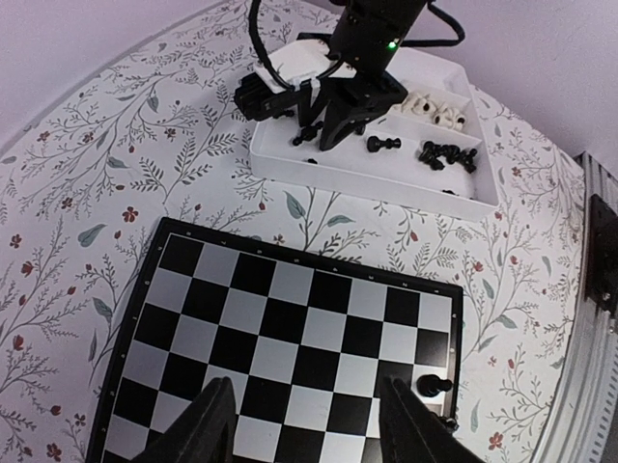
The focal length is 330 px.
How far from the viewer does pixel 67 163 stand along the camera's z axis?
302mm

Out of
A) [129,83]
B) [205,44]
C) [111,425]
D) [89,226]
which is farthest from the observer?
[205,44]

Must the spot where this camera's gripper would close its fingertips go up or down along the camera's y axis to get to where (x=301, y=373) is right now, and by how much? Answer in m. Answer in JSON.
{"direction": "down", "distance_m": 0.058}

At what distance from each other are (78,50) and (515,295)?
0.647 meters

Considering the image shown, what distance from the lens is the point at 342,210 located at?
31.9 cm

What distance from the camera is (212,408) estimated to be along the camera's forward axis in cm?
7.4

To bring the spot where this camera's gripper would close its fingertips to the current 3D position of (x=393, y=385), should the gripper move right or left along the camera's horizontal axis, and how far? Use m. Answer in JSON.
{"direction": "right", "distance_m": 0.025}

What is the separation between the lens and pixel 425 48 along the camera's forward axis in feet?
1.645

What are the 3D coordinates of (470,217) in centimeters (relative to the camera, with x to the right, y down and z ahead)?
(17.8, -1.0, 32.7)

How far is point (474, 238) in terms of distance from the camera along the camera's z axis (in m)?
0.326

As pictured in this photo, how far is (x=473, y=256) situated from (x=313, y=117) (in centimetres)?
22.6

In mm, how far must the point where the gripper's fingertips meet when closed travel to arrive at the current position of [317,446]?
156

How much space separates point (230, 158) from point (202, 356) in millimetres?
198

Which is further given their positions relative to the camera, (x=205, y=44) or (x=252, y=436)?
(x=205, y=44)

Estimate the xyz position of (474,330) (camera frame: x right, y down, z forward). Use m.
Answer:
(0.163, 0.100, 0.279)

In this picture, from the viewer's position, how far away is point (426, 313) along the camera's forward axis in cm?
26.5

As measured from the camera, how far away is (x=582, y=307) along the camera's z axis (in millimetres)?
307

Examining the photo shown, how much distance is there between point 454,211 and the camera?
0.322m

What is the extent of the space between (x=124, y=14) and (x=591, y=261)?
30.35 inches

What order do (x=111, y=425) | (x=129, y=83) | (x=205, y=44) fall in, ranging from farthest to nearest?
1. (x=205, y=44)
2. (x=129, y=83)
3. (x=111, y=425)

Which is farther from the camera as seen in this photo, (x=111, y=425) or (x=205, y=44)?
(x=205, y=44)

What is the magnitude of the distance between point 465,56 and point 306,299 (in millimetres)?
501

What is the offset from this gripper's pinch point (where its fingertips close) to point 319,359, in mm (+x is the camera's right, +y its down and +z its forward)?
(9, 49, 143)

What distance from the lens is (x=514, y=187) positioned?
374mm

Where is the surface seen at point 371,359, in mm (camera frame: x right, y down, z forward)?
(51, 104, 241)

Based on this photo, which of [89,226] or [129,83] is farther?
[129,83]

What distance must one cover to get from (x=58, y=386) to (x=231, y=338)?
6.59 inches
